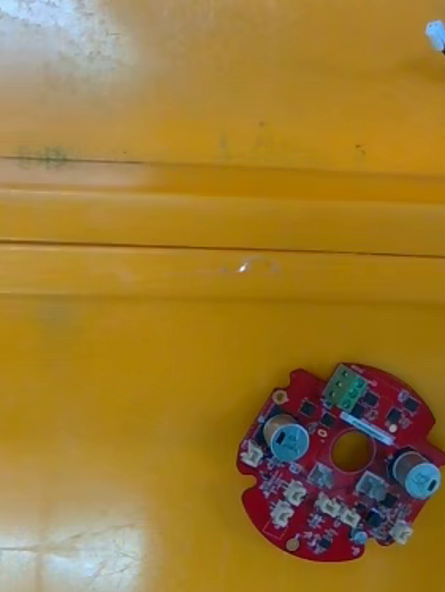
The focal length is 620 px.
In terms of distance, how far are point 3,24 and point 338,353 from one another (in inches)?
6.98

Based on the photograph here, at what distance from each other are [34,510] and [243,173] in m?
0.174

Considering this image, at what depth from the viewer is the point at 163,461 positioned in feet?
0.892

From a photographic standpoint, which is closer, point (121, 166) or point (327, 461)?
point (121, 166)

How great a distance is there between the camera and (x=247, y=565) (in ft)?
0.951

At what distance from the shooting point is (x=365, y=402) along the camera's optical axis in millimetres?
263

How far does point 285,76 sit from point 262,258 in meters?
0.086

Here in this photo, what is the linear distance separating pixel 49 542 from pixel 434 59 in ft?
0.850

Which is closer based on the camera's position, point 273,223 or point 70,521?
point 273,223

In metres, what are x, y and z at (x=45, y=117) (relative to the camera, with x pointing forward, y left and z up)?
(0.234, 0.065, 0.064)

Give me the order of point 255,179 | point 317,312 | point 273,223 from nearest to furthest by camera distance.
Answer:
point 273,223
point 255,179
point 317,312

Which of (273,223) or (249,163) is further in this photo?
(249,163)

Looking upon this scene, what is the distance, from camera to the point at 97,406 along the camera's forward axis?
26.3cm

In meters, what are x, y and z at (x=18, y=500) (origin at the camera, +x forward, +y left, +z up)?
(0.271, 0.092, -0.092)

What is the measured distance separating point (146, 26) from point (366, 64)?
0.081 m

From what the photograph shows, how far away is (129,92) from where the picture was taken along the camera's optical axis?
0.234 meters

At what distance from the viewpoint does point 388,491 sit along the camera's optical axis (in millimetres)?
270

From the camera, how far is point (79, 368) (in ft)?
0.846

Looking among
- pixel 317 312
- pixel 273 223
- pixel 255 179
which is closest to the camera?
pixel 273 223

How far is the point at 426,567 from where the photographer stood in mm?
298

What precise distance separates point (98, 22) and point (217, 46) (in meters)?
0.042

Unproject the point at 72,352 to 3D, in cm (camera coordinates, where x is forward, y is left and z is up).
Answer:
(25.6, 6.2, -2.3)

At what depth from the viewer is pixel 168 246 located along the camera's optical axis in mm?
184
